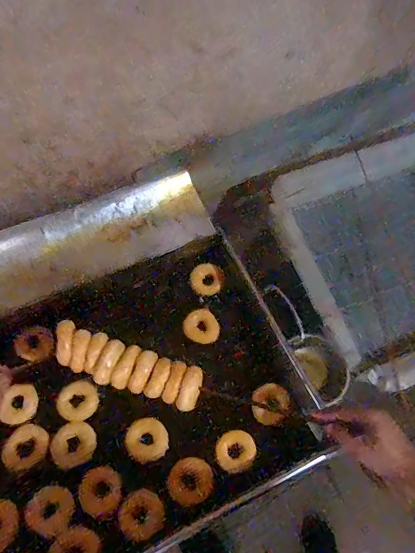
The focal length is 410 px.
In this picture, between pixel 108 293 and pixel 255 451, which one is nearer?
pixel 255 451

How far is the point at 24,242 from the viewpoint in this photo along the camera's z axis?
0.775 metres

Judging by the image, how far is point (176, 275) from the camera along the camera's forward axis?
0.873 m

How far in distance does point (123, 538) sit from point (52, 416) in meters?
0.245

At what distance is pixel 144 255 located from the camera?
0.857 m

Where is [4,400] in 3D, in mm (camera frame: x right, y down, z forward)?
(-374, 229, 749)

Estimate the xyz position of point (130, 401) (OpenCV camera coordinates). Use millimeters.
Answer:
(-149, 241, 779)

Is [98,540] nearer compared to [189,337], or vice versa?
[98,540]

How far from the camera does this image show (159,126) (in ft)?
2.615

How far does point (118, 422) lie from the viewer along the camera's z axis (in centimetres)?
76.1

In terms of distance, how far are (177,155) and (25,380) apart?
53.1cm

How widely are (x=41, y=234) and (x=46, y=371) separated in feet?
0.864

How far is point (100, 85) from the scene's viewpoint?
30.37 inches

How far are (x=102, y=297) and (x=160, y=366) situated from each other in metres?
0.221

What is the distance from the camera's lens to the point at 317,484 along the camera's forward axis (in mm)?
656

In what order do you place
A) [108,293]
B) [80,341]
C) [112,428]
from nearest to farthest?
[80,341] < [112,428] < [108,293]

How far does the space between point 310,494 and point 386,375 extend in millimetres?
249

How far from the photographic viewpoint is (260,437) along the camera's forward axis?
0.732m

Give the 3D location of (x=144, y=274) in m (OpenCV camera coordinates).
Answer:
(-0.133, -0.004, 0.858)

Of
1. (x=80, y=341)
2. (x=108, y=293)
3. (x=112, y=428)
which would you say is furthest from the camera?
(x=108, y=293)

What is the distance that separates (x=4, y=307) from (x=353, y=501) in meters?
0.691

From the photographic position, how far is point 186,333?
0.857m
